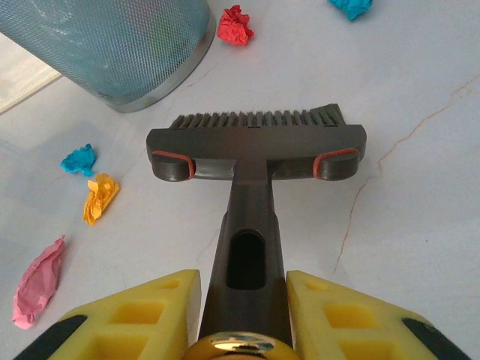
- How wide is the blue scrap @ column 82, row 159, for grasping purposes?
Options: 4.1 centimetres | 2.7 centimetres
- 4.1 centimetres
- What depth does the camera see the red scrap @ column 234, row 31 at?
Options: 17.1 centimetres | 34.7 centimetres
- 34.7 centimetres
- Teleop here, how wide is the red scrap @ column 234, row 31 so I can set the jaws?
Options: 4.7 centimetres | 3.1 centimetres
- 4.7 centimetres
